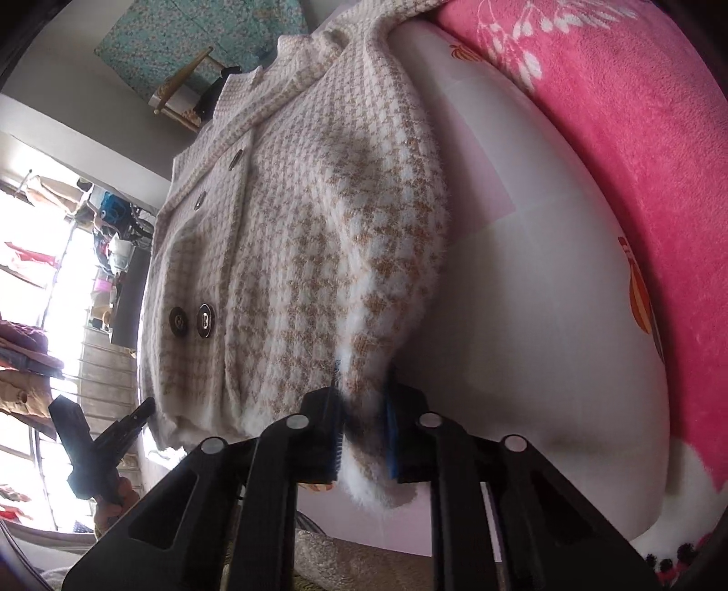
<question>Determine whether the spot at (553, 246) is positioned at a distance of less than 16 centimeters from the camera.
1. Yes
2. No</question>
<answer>1</answer>
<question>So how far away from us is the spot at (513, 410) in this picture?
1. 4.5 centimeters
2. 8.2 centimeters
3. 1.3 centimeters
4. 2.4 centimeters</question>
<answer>2</answer>
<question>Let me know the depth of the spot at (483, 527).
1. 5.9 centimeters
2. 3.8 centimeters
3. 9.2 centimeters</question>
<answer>2</answer>
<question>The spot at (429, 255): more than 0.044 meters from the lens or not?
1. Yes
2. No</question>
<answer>1</answer>
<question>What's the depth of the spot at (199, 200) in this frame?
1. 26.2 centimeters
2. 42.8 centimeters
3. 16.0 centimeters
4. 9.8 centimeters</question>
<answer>1</answer>
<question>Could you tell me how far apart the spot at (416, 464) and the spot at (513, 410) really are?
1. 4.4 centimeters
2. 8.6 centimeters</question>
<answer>1</answer>
